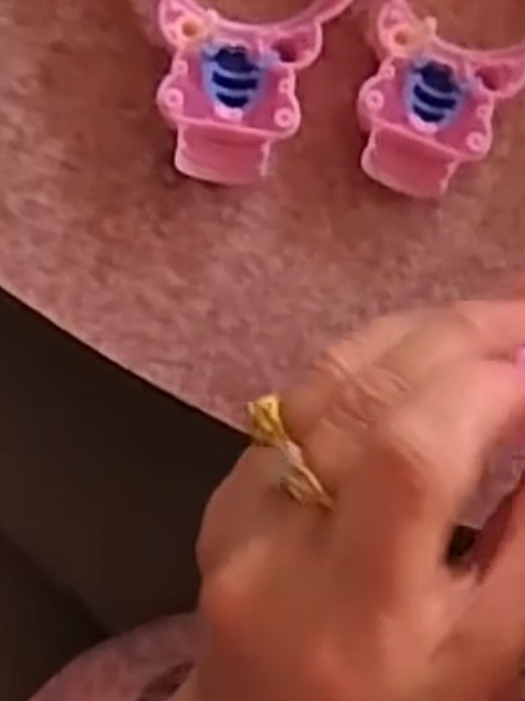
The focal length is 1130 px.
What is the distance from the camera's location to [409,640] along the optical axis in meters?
0.21

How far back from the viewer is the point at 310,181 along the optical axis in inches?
12.50

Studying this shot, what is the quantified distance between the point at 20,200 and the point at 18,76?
0.114ft

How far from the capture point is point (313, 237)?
0.31 metres

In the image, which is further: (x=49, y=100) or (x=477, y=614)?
(x=49, y=100)

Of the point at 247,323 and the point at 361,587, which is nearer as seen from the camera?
the point at 361,587

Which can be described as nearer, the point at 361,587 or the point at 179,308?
the point at 361,587

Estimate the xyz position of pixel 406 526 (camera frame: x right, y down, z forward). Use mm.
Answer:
(25, 31, 197)

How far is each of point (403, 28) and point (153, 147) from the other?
76 mm

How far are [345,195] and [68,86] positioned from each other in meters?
0.08

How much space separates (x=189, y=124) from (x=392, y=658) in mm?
154

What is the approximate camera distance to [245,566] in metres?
0.22

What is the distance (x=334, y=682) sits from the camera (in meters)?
0.20

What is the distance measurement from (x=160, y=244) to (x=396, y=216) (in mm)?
67

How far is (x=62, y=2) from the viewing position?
0.32 m

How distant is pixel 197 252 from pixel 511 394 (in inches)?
4.66

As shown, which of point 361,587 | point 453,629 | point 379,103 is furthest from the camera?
point 379,103

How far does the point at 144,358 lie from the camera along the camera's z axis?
304mm

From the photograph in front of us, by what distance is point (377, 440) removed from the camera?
202mm

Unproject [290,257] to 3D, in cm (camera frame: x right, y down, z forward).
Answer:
(0.8, -2.6, 31.1)

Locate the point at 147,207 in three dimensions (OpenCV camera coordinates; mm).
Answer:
(-31, -39, 311)

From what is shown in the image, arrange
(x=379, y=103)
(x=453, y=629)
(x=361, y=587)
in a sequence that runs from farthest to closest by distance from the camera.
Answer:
(x=379, y=103) → (x=453, y=629) → (x=361, y=587)

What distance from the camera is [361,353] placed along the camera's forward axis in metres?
0.23
